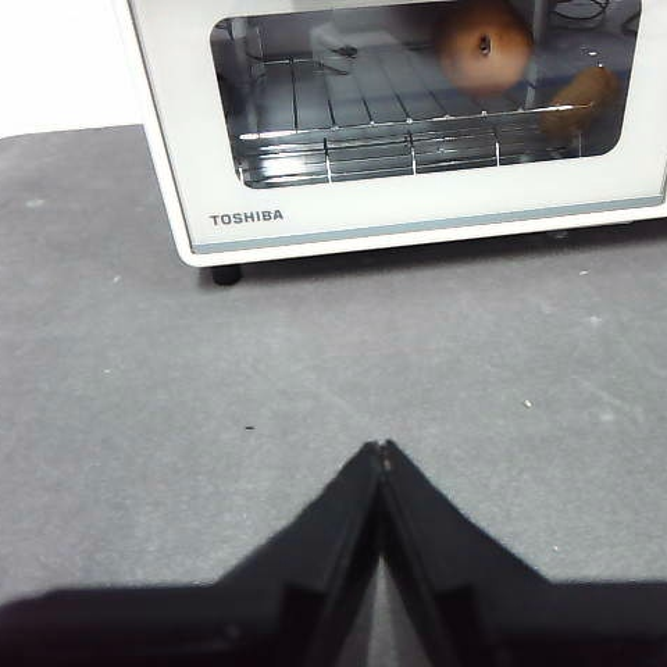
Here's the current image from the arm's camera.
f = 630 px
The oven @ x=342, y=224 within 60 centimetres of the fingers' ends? yes
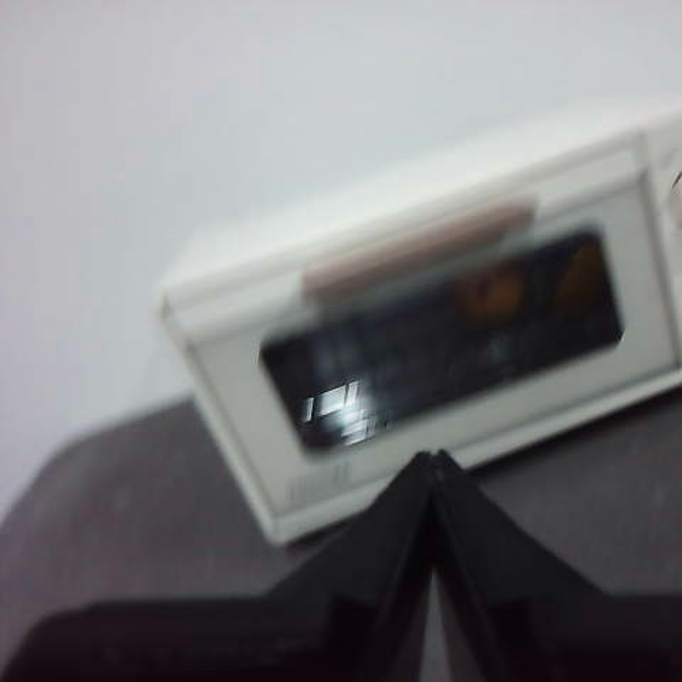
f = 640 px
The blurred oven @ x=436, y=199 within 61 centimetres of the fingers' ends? yes
